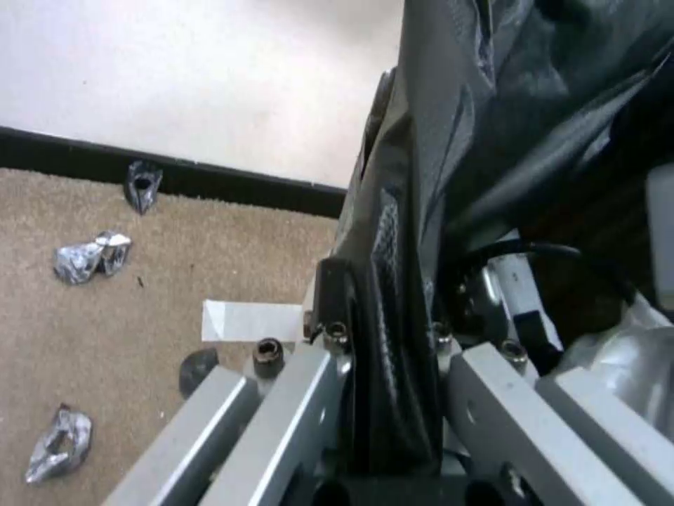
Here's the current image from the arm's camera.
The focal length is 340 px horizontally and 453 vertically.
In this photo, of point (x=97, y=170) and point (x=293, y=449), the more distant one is point (x=97, y=170).
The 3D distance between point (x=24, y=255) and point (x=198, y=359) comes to 10.0 inches.
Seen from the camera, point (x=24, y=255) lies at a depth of 18.0 inches.
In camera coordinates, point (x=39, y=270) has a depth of 17.9 inches.
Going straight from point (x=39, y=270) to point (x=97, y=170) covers 5.7 inches.
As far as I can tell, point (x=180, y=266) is 20.8 inches from the camera.
